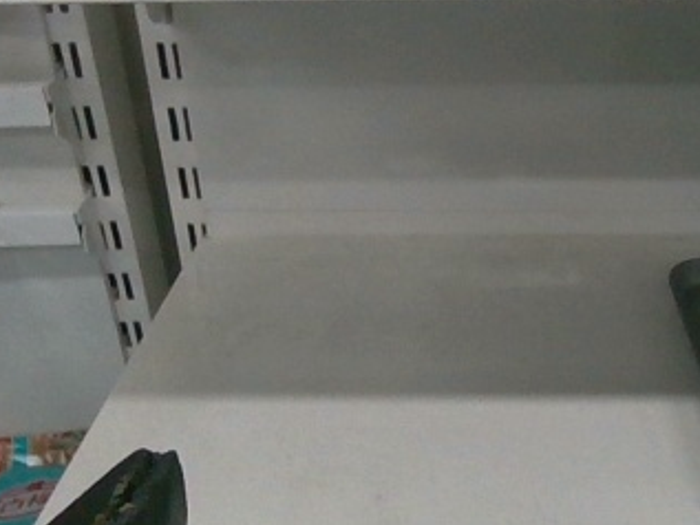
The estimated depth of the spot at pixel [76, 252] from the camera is 73.4 cm.
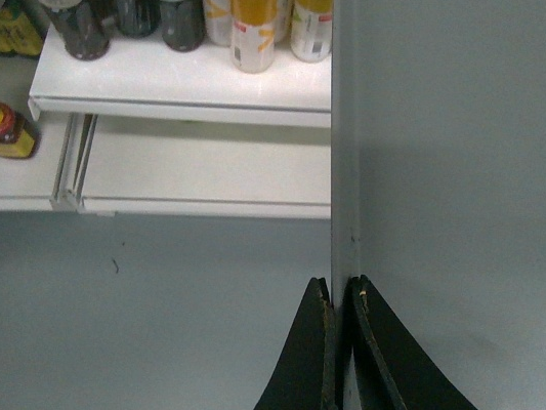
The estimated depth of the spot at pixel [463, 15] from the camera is 11.9 cm.
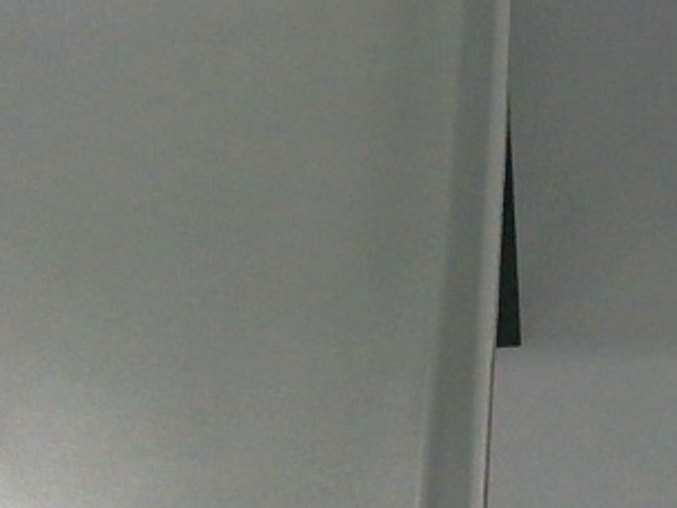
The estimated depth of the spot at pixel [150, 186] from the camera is 13.9 cm.
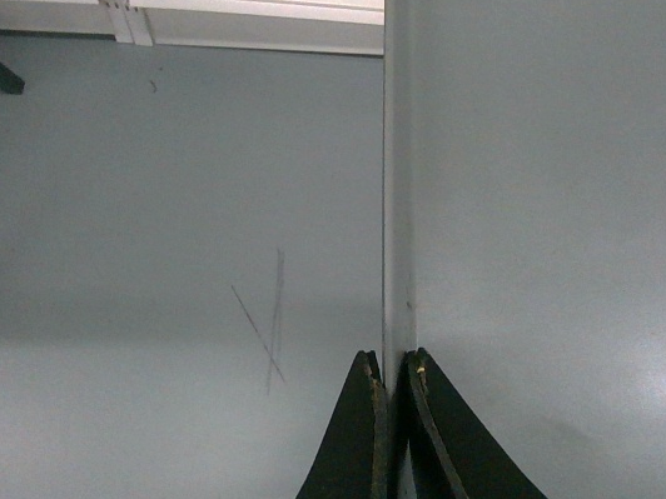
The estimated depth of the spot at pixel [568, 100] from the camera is 12.9 cm.
